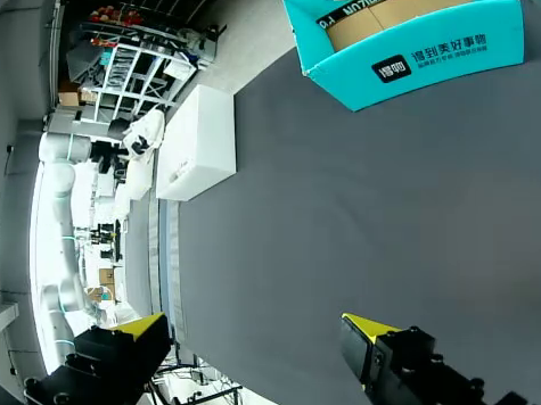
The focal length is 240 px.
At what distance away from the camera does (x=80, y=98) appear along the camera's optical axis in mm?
3281

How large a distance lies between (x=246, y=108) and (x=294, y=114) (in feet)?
0.734

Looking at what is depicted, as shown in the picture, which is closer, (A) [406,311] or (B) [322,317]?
(A) [406,311]

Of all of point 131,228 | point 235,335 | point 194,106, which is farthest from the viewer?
point 131,228

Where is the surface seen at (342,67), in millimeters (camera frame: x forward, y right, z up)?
(321, 113, 214)

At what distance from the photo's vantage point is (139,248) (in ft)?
5.432

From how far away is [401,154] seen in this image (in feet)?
1.198

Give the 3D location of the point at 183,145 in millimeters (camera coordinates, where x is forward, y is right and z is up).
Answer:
(867, -330, 230)

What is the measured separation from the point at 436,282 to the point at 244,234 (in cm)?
49.9

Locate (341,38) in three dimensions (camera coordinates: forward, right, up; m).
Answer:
(0.462, 0.175, 0.403)

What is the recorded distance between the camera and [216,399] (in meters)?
1.992

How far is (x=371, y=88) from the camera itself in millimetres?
361

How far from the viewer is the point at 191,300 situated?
0.879m

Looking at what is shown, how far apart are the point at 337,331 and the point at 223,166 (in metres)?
0.531

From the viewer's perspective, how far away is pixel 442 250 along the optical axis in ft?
0.967

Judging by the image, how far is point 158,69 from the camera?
3.619 meters

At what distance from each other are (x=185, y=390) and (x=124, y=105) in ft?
18.260

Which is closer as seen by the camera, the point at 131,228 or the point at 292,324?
the point at 292,324

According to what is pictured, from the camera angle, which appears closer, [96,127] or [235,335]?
[235,335]

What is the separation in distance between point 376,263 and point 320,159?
239 mm

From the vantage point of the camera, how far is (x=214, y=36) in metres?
3.007

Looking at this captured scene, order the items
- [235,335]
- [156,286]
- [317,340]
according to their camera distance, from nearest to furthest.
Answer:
[317,340]
[235,335]
[156,286]

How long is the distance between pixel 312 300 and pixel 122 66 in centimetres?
388.6
